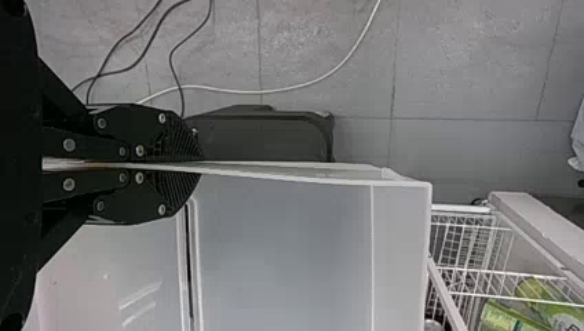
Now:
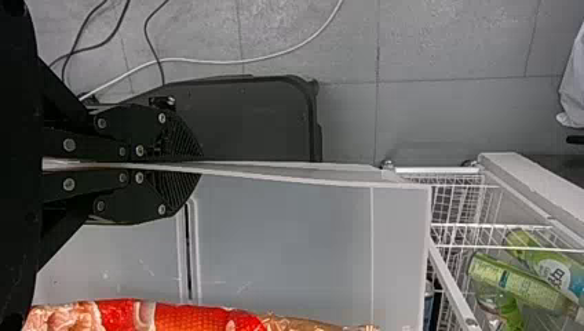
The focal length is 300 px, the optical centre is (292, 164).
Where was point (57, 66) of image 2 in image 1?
[83, 87]
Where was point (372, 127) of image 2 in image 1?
[384, 161]
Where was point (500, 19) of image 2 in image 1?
[513, 65]
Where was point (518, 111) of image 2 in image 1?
[529, 153]
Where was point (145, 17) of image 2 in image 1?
[171, 47]
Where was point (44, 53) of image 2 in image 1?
[73, 74]
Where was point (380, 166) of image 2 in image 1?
hidden
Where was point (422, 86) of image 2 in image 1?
[435, 124]
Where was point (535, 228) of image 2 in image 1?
[548, 278]
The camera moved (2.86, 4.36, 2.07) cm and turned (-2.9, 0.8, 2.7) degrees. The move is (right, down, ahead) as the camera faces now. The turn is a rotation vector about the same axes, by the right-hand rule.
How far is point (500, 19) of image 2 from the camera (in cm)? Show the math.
Match in image 1: (513, 65)
Lens distortion: small
Corrected for the turn = (513, 65) rotated by (2.9, -0.8, -2.7) degrees = (505, 39)
Parallax in y = 39 - 19 = 20 px
Pixels from centre = 39 - 164 = -125 px
Depth = (focal length * move down - pixels from centre * move ahead) / parallax = (300 * 4.36 - (-125) * 2.07) / 20 = (1308 - (-258.75)) / 20 = 1566.75 / 20 = 78.3 cm
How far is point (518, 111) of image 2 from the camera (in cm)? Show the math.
Match in image 1: (529, 153)
Lens distortion: small
Corrected for the turn = (529, 153) rotated by (2.9, -0.8, -2.7) degrees = (522, 127)
Parallax in y = 127 - 111 = 16 px
Pixels from centre = 127 - 164 = -37 px
Depth = (focal length * move down - pixels from centre * move ahead) / parallax = (300 * 4.36 - (-37) * 2.07) / 16 = (1308 - (-76.59)) / 16 = 1384.59 / 16 = 86.5 cm
